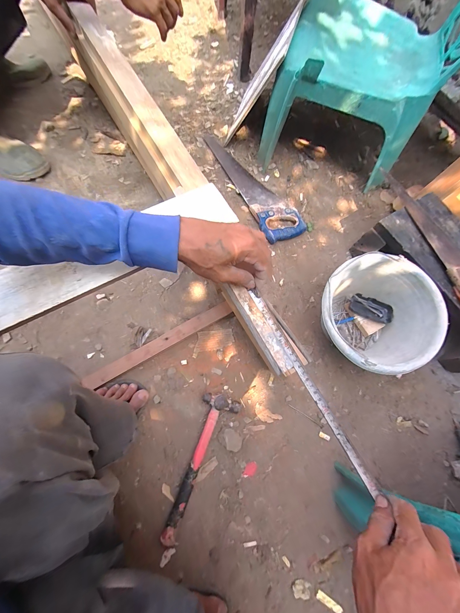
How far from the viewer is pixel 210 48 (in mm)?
916

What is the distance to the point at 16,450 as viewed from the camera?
171 millimetres

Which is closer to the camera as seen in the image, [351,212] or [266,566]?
[266,566]

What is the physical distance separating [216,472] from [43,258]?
1.817ft

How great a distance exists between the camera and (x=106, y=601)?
323 millimetres

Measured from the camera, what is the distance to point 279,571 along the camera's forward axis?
20.52 inches

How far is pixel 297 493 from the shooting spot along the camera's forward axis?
0.562m

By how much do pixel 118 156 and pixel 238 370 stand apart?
2.511 feet

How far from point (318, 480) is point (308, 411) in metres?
0.147

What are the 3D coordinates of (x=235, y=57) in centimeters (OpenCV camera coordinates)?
(2.2, -94.1, 93.1)

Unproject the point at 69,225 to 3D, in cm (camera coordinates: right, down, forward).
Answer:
(-17.3, -8.8, 26.7)

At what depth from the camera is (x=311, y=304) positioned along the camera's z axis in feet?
2.257

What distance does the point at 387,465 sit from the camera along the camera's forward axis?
1.908 ft

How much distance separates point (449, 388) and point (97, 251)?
2.752 ft

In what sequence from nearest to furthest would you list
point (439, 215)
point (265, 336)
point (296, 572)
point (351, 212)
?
point (265, 336), point (296, 572), point (439, 215), point (351, 212)

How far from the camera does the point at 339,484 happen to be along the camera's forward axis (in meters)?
0.567

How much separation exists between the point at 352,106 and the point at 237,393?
0.755 metres

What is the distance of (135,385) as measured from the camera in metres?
0.604

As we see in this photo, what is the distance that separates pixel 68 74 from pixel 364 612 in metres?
1.442

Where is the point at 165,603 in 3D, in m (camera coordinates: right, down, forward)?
(-0.085, 0.392, 0.326)

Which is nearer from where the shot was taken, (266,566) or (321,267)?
(266,566)

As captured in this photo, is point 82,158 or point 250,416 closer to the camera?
point 250,416

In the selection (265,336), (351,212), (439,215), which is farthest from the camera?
(351,212)
